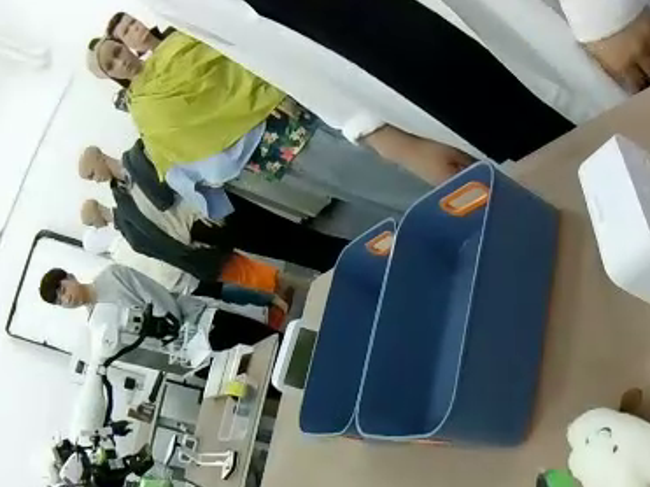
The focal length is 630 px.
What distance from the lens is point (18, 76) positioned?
5153 mm

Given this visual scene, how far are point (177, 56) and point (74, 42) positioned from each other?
3294mm

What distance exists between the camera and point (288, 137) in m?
2.266

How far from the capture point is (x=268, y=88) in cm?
224.8

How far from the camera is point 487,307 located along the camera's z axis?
54.7cm

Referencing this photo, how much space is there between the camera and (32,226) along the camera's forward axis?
4900mm

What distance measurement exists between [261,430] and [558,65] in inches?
63.98

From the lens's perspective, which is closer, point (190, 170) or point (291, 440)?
point (291, 440)

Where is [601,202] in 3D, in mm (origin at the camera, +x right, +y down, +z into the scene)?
(216, -36, 465)

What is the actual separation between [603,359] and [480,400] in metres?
0.112

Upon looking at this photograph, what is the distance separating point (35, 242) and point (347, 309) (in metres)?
4.618

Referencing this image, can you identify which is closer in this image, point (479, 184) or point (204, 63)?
point (479, 184)

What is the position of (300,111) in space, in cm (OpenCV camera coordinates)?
(-9.5, -47.9, 226.8)

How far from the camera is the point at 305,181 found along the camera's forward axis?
2.434 metres

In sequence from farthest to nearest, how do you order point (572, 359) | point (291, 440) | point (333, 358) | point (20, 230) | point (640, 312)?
point (20, 230)
point (291, 440)
point (333, 358)
point (572, 359)
point (640, 312)

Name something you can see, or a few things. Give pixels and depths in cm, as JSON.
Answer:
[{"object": "baskets", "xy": [466, 337], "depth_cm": 52.9}]

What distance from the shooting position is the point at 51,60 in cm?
522.6

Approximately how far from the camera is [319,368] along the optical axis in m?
0.886
